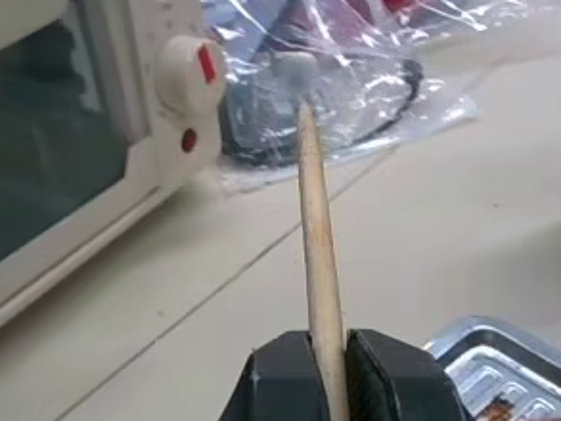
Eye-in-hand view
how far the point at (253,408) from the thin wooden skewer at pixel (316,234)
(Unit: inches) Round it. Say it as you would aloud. Two inches
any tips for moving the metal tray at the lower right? Grip it by the rim and keep it level so the bits inside don't spill.
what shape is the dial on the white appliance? round, like a short cylinder
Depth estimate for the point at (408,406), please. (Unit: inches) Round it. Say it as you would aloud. Three inches
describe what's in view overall A dark gripper is holding a wooden stick that points away from the camera over a pale surface. A white appliance with a dark window and a dial is on the left, and clear plastic packaging lies at the top. Part of a shiny metal tray with some reddish-brown bits in it shows at the lower right.
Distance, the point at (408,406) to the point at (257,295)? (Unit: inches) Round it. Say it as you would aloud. Twelve inches
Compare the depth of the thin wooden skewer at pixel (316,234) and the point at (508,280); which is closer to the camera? The thin wooden skewer at pixel (316,234)
